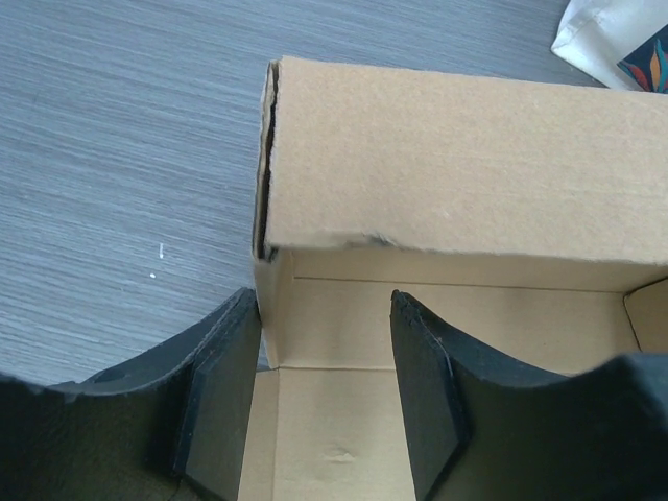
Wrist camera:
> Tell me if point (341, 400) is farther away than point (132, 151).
No.
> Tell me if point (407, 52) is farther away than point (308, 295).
Yes.
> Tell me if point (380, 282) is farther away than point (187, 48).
No.
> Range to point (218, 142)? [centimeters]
That's 30.4 centimeters.
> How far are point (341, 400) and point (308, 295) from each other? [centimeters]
It comes to 6.5 centimeters.
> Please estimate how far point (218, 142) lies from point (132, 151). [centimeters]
Around 6.1 centimeters.
